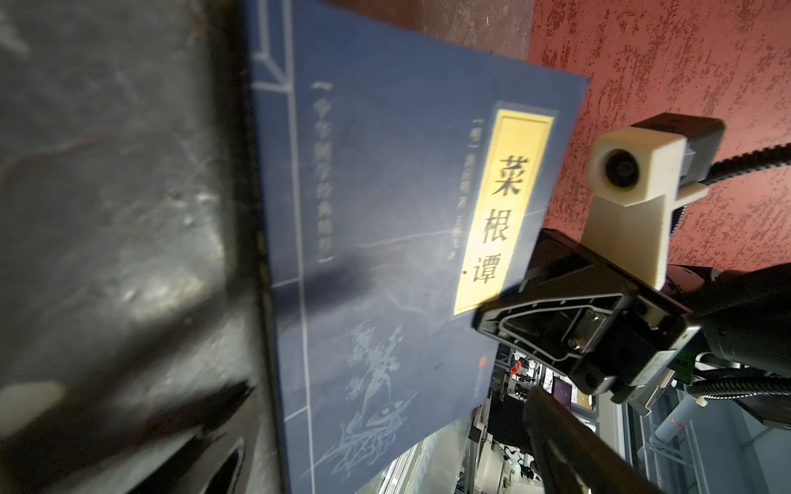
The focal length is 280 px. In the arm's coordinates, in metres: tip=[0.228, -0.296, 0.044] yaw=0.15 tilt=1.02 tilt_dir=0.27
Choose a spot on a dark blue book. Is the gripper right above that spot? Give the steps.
Dark blue book: at (413, 134)
Spot straight below the gripper: (326, 371)
Error right in the image ≈ 0.026 m
Error up in the image ≈ 0.080 m
Image right, in the arm's axes = (cos(yaw), sin(yaw)) = (cos(0.15), sin(0.15)) = (0.989, 0.149)
Image up, in the arm's axes = (-sin(yaw), cos(yaw)) = (-0.149, 0.989)
Move = error right * image right + error up * image up = 0.026 * (0.989, 0.149) + 0.080 * (-0.149, 0.989) = (0.014, 0.083) m
Target = tip + move = (0.228, -0.296) + (0.014, 0.083) = (0.242, -0.213) m
Length of the move = sqrt(0.014^2 + 0.083^2) = 0.084 m
Lined up (within 0.02 m)? 0.084 >= 0.02, so no
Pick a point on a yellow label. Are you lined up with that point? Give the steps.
Yellow label: at (520, 134)
Spot straight below the gripper: (326, 371)
Error right in the image ≈ 0.072 m
Error up in the image ≈ 0.080 m
Image right, in the arm's axes = (cos(yaw), sin(yaw)) = (cos(0.15), sin(0.15)) = (0.989, 0.149)
Image up, in the arm's axes = (-sin(yaw), cos(yaw)) = (-0.149, 0.989)
Move = error right * image right + error up * image up = 0.072 * (0.989, 0.149) + 0.080 * (-0.149, 0.989) = (0.059, 0.090) m
Target = tip + move = (0.228, -0.296) + (0.059, 0.090) = (0.287, -0.206) m
Length of the move = sqrt(0.059^2 + 0.090^2) = 0.108 m
Lined up (within 0.02 m)? 0.108 >= 0.02, so no
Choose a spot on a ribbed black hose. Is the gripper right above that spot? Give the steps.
Ribbed black hose: at (715, 390)
Spot straight below the gripper: (326, 371)
Error right in the image ≈ 0.210 m
Error up in the image ≈ -0.093 m
Image right, in the arm's axes = (cos(yaw), sin(yaw)) = (cos(0.15), sin(0.15)) = (0.989, 0.149)
Image up, in the arm's axes = (-sin(yaw), cos(yaw)) = (-0.149, 0.989)
Move = error right * image right + error up * image up = 0.210 * (0.989, 0.149) + (-0.093) * (-0.149, 0.989) = (0.222, -0.061) m
Target = tip + move = (0.228, -0.296) + (0.222, -0.061) = (0.450, -0.357) m
Length of the move = sqrt(0.222^2 + (-0.061)^2) = 0.230 m
Lined up (within 0.02 m)? 0.230 >= 0.02, so no
